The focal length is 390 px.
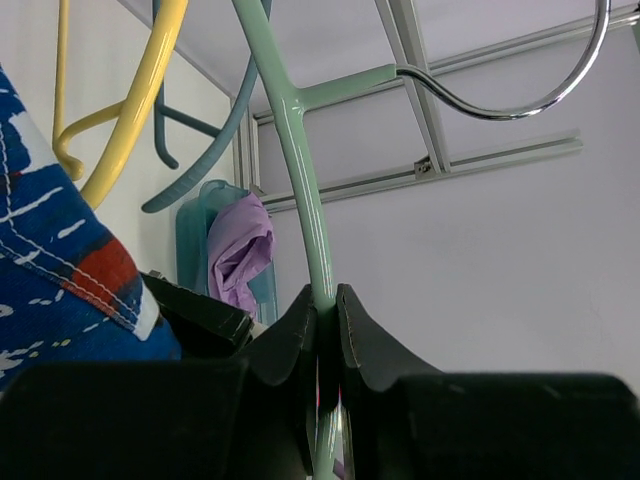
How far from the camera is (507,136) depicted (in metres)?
0.903

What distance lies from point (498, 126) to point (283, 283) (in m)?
0.658

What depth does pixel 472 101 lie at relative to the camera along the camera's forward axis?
949mm

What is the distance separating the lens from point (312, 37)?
862 millimetres

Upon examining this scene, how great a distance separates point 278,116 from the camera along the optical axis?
0.108 meters

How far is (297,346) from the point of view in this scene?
85 mm

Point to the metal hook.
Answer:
(502, 115)

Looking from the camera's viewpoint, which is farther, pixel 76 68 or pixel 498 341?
pixel 498 341

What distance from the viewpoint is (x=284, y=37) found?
855 mm

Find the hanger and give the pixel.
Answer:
(306,200)

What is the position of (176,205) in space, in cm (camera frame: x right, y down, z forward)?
(-28.5, -6.8, 74.8)

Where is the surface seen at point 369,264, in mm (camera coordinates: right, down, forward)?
(109, 59, 967)

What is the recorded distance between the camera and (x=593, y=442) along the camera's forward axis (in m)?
0.029

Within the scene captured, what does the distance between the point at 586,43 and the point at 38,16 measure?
1062mm

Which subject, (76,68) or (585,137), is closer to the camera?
(76,68)

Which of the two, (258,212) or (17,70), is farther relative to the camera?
(258,212)

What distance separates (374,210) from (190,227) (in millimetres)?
459

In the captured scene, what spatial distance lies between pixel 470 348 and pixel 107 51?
0.904 metres

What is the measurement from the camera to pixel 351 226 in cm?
100.1
